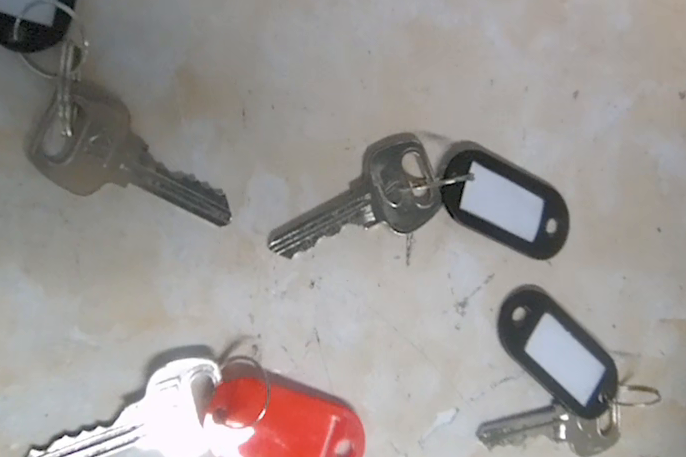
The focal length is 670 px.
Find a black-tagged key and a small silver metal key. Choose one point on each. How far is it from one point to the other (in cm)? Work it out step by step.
Black-tagged key: at (547, 342), depth ≈ 21.1 cm
Small silver metal key: at (94, 155), depth ≈ 16.9 cm
Difference in the image plane ≈ 13.8 cm
Depth difference = 21.1 - 16.9 = 4.2 cm
Distance = √(difference in the image plane² + depth difference²) = √(13.8² + 4.2²) = 14.4 cm
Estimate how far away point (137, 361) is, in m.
0.173
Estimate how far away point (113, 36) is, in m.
0.171
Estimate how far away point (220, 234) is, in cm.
18.0
